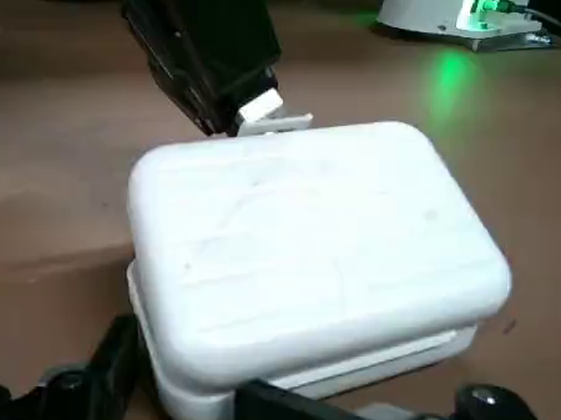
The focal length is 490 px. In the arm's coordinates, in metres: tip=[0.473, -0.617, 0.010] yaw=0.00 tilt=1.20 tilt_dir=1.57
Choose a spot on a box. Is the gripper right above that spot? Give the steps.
Box: at (318, 253)
Going straight down, the gripper lands at: (194, 340)
Error right in the image ~ 0.036 m
Error up in the image ~ 0.000 m
Image right, in the arm's axes = (cos(yaw), sin(yaw)) = (cos(0.00), sin(0.00)) = (1.000, 0.000)
Image up, in the arm's axes = (-sin(yaw), cos(yaw)) = (0.000, 1.000)
Move = error right * image right + error up * image up = 0.036 * (1.000, 0.000) + 0.000 * (0.000, 1.000) = (0.036, 0.000) m
New position = tip + move = (0.473, -0.617) + (0.036, 0.000) = (0.509, -0.617) m
Length of the move = sqrt(0.036**2 + 0.000**2) = 0.036 m
Lined up (within 0.02 m)? 0.036 >= 0.02, so no
